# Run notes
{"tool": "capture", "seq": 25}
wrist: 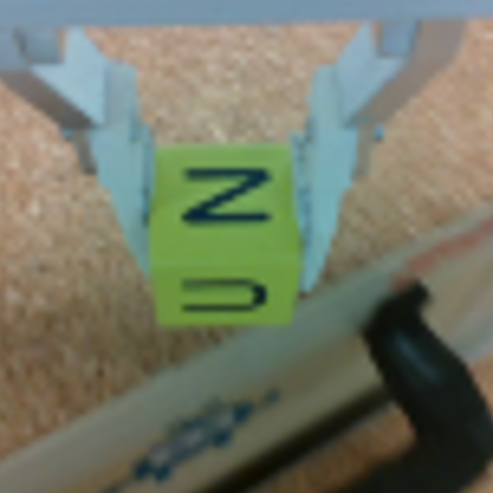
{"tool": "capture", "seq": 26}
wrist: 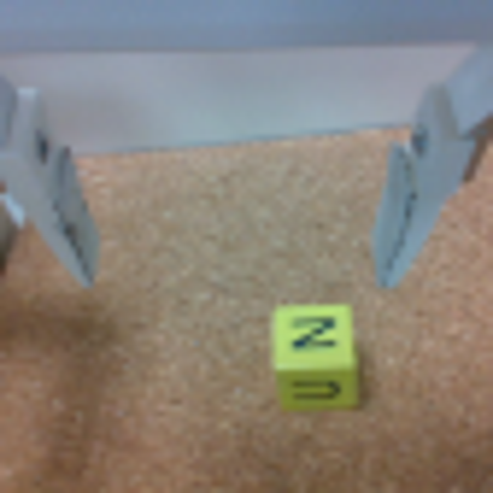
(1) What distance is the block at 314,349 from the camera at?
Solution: 27.0 centimetres
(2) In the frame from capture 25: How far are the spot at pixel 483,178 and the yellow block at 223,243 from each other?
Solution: 11.7 centimetres
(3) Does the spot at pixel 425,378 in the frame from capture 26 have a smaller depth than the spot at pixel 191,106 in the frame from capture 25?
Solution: no
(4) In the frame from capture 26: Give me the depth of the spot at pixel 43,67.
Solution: 40.8 centimetres
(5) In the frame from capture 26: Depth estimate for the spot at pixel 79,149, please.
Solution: 45.2 centimetres
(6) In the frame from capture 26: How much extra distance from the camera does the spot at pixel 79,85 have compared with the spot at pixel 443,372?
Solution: 12.5 centimetres
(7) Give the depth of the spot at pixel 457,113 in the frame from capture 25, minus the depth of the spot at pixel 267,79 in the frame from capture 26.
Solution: -16.1 centimetres
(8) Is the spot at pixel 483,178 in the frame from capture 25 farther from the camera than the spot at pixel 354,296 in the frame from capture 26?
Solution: no
